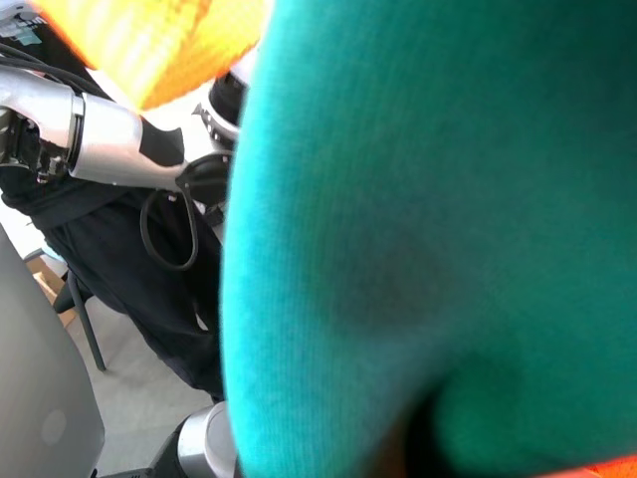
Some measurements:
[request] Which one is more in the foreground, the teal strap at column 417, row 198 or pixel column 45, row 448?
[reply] The teal strap at column 417, row 198.
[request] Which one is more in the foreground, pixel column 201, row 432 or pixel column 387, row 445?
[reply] Pixel column 387, row 445.
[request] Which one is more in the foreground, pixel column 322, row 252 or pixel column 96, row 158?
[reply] Pixel column 322, row 252.
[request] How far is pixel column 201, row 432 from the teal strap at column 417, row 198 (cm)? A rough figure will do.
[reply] 39 centimeters.
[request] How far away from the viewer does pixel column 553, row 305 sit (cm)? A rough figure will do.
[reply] 6 centimeters.
